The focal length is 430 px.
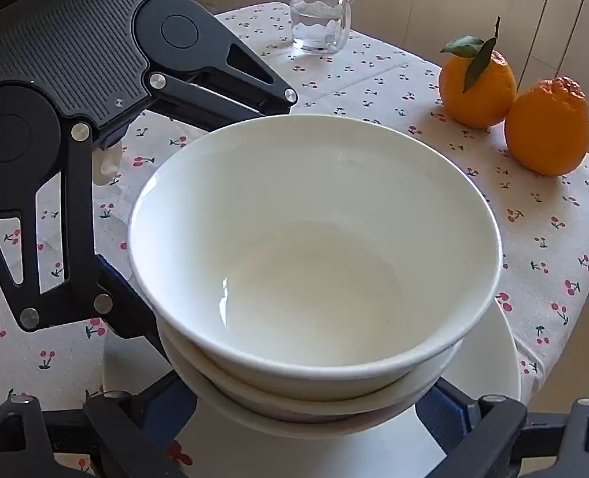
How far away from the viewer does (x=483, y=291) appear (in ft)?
0.33

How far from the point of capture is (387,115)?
0.39 meters

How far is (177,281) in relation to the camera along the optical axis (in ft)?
0.39

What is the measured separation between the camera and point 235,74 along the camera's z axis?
0.600ft

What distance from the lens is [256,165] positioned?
0.15 m

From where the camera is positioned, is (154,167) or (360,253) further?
(154,167)

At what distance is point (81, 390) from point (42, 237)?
0.12 meters

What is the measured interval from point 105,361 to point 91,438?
134 mm

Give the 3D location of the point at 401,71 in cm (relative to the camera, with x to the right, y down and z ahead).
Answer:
(12.0, -19.2, 45.5)

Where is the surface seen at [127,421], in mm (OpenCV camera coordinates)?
(-35, 37, 79)

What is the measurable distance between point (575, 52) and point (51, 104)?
1107 millimetres

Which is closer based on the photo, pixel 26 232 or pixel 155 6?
pixel 26 232

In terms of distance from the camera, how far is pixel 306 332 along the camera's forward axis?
132mm

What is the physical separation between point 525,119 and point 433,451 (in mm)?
293

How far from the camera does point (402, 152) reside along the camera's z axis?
5.65 inches

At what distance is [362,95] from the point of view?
0.41 m

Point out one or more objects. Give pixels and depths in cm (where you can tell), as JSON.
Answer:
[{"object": "glass mug", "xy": [321, 10]}, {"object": "white plate", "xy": [494, 368], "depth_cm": 17.0}]

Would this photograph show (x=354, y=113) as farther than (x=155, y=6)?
Yes
